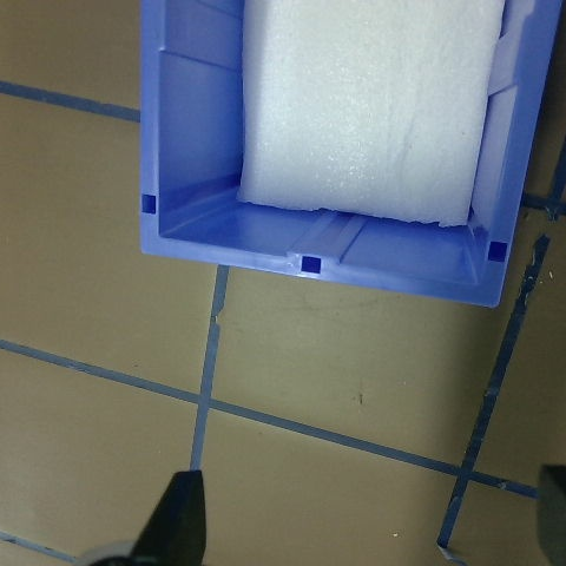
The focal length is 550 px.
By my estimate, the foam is 36.9 cm from the camera.
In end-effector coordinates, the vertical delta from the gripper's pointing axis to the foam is 16.3 cm up.
